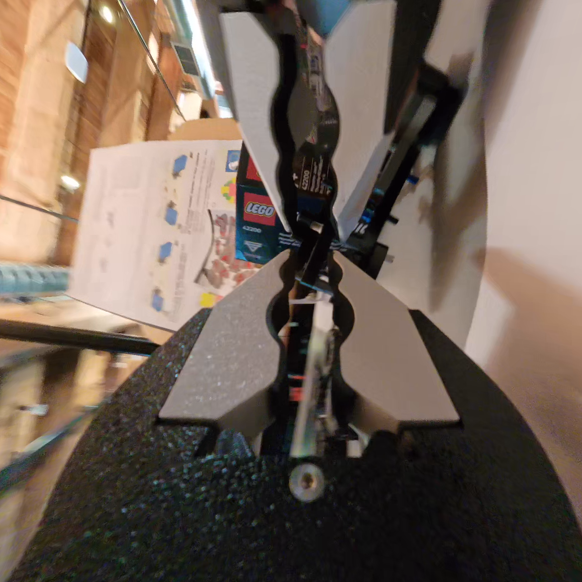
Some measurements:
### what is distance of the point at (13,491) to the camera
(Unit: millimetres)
~3803 mm

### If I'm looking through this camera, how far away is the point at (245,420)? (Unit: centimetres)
~7 cm

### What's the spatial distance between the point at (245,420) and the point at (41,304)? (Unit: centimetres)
~355 cm

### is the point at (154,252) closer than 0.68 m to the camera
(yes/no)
Yes

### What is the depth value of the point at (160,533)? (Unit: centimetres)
~5 cm

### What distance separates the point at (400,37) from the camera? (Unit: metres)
~0.09 m

